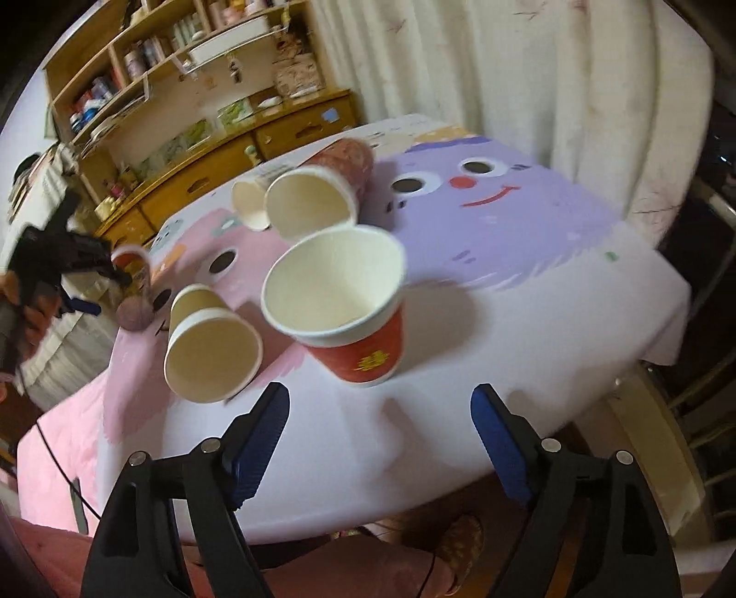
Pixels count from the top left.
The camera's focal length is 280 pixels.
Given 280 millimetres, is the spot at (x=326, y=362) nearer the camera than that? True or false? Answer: True
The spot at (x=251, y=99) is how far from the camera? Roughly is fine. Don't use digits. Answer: One thousand one hundred seventy-eight millimetres
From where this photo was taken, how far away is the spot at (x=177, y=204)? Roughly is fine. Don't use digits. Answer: Eight hundred seventy-five millimetres
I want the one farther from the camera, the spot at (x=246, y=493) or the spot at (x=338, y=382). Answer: The spot at (x=338, y=382)
